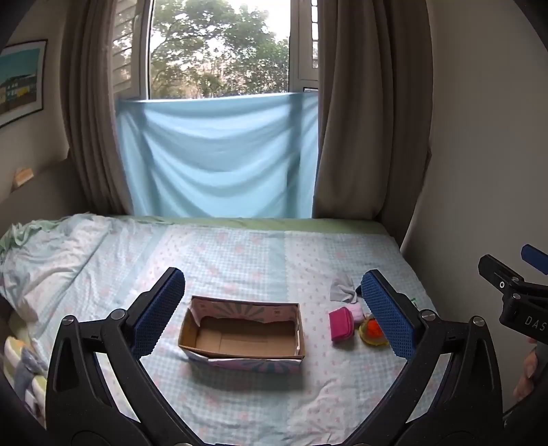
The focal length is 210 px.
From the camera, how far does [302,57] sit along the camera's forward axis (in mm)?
880

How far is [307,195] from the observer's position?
4.077 feet

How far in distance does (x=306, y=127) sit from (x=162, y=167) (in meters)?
0.900

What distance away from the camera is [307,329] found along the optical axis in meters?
0.567

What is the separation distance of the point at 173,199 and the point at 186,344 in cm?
104.0

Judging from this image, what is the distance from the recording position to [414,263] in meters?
0.925

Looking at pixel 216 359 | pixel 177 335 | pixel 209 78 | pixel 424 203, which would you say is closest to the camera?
pixel 216 359

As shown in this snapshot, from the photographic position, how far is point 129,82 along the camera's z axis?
0.872 metres

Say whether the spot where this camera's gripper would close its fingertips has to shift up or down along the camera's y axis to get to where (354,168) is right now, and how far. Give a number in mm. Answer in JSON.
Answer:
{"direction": "up", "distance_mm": 231}

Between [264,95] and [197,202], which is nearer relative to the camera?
[264,95]

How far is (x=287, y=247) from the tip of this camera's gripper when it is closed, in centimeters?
77.0

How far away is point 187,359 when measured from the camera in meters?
0.450

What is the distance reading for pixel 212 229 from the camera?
3.215ft

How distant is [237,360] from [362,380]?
343 mm

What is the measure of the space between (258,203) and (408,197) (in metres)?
0.874

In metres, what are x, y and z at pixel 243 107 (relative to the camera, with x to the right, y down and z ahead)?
(-0.167, -0.545, 1.017)

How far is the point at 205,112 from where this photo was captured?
1.022 metres

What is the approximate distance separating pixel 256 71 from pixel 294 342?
1.202 metres

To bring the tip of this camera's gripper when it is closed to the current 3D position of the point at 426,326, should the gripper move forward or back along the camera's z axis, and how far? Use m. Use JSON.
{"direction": "back", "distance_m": 0.073}

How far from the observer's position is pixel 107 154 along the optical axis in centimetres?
88.3

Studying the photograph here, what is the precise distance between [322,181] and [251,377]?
0.869 m

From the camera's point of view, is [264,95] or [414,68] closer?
[414,68]

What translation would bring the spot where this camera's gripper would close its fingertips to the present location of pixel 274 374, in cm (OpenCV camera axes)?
(-0.2, 40.1, 30.5)

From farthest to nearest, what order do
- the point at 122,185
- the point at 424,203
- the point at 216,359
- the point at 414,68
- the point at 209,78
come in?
the point at 122,185 > the point at 209,78 > the point at 424,203 > the point at 414,68 > the point at 216,359

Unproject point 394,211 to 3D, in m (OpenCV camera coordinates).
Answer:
(0.639, 0.004, 1.004)

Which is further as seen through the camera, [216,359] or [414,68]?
[414,68]

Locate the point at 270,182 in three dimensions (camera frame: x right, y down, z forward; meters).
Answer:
(-0.030, -0.162, 1.224)
